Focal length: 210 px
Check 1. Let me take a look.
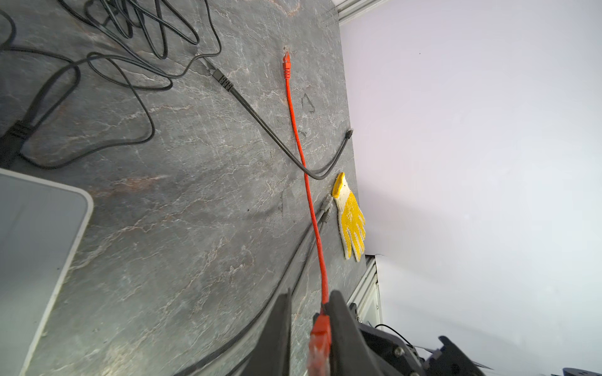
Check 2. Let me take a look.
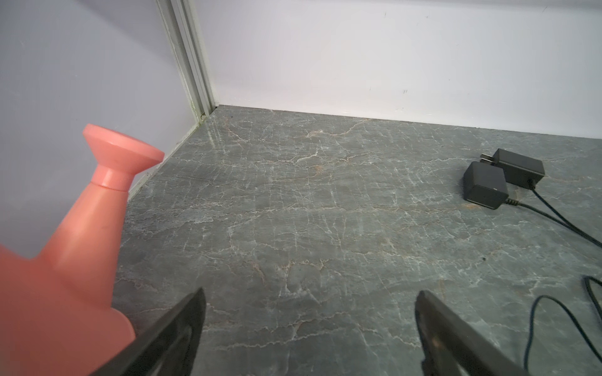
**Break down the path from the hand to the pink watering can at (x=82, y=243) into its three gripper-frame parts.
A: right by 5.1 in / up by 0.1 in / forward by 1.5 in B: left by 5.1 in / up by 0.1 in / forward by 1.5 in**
B

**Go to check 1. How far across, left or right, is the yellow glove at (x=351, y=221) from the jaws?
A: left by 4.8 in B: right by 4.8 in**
B

